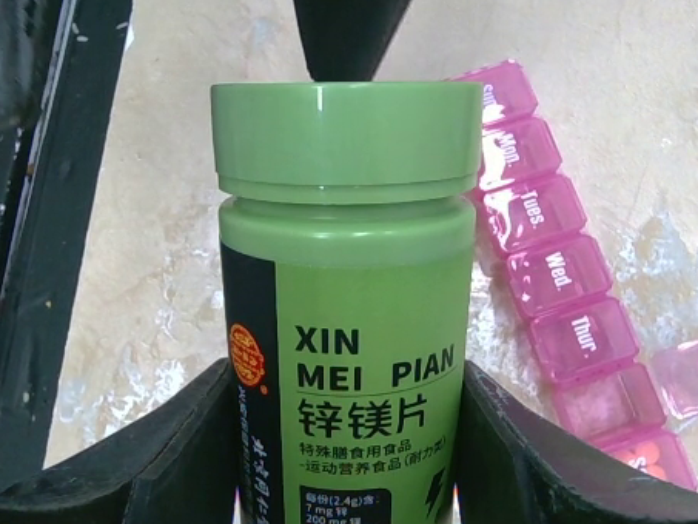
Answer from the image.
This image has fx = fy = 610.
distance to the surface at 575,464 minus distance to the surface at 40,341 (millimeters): -210
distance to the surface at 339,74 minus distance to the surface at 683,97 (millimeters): -145
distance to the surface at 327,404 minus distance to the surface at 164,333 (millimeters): -170
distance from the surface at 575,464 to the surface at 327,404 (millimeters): 42
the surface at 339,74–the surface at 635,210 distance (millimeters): 189
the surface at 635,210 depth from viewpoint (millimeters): 279
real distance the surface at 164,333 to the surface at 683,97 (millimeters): 269
